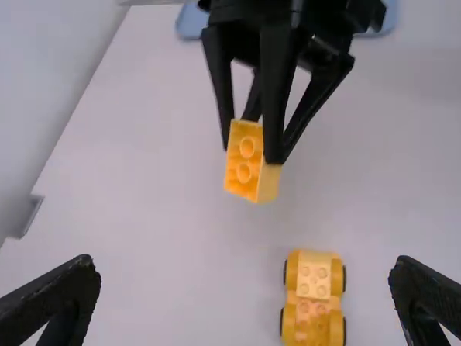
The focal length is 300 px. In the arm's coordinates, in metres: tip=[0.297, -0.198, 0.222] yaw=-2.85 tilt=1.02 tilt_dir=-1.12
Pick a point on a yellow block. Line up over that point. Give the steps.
Yellow block: at (252, 179)
Where the gripper would land: (307, 320)
Offset right in the image ≈ -0.012 m
Offset up in the image ≈ 0.069 m
Image right, in the arm's axes = (cos(yaw), sin(yaw)) = (cos(-2.85), sin(-2.85)) = (-0.958, -0.287)
Image up, in the arm's axes = (-sin(yaw), cos(yaw)) = (0.287, -0.958)
Move = offset right × image right + offset up × image up = -0.012 × (-0.958, -0.287) + 0.069 × (0.287, -0.958) = (0.031, -0.063) m
Target = tip + move = (0.297, -0.198) + (0.031, -0.063) = (0.328, -0.261) m
Length of the move = √(0.031² + (-0.063)²) = 0.070 m
Lined up before moving (within 0.02 m)? 0.070 ≥ 0.02, so no
